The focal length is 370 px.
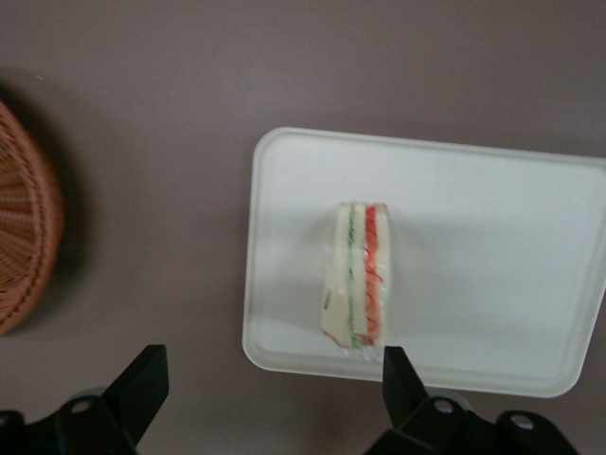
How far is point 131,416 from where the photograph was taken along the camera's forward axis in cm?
11.7

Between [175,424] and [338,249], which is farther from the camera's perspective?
[175,424]

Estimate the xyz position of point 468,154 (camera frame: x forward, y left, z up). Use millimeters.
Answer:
(366, -162, 78)

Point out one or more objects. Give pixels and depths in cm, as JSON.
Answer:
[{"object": "tray", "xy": [472, 284], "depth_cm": 39.5}, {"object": "basket", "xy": [25, 246], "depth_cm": 38.7}, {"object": "sandwich", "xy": [355, 278], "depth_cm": 32.5}]

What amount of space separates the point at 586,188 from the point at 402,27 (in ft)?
0.799

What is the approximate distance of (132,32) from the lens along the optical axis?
35.3cm

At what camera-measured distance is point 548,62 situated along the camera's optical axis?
1.131 feet

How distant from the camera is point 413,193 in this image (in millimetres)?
376

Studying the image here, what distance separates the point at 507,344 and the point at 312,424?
0.244 metres

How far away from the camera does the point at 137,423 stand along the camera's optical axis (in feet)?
0.400

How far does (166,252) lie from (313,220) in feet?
0.541

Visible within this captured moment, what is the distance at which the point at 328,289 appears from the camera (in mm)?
342

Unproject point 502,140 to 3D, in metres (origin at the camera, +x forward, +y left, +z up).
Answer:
(0.362, -0.195, 0.091)

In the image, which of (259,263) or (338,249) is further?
(259,263)

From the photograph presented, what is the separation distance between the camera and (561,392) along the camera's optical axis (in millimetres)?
418

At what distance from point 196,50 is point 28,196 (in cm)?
22.8

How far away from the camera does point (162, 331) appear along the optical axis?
421 millimetres

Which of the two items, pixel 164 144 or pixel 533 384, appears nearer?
pixel 164 144
